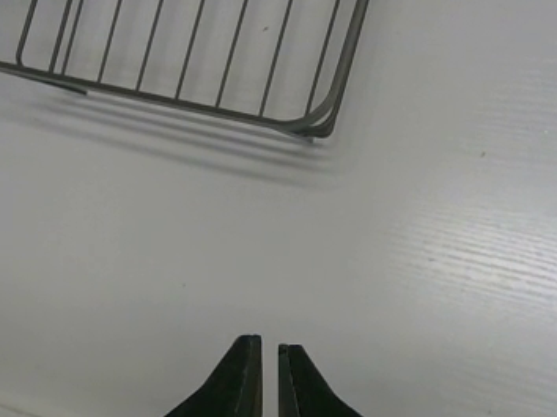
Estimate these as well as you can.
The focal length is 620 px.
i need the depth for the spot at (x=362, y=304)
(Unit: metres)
It's about 0.382 m away.
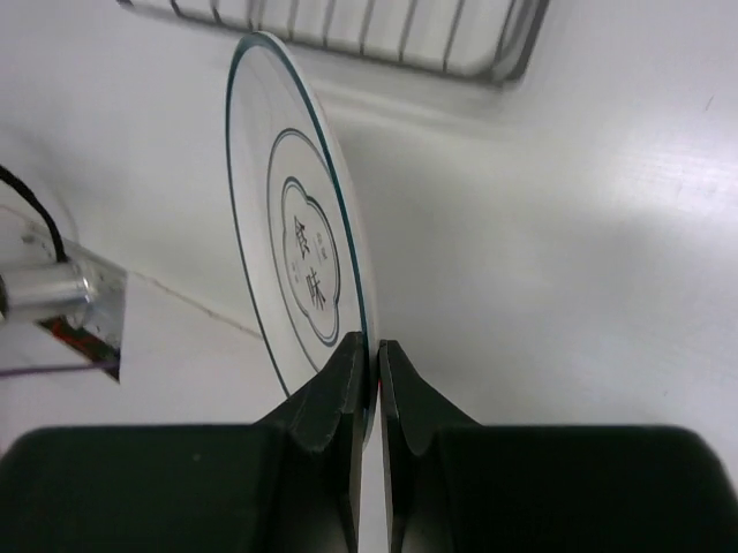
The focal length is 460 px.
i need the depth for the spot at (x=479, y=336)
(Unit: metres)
It's about 0.296 m away.
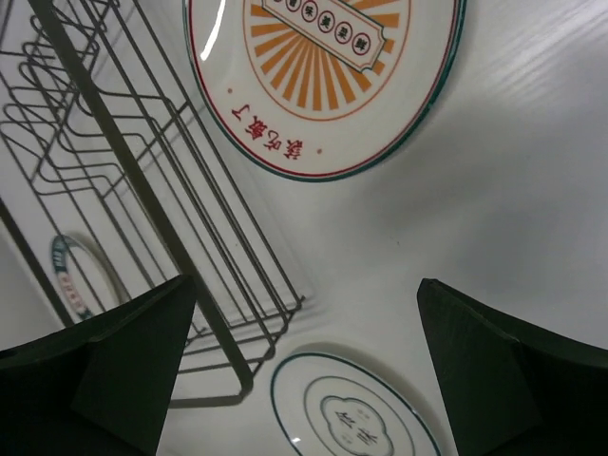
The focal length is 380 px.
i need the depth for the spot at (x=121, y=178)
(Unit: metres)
It's about 0.428 m away.
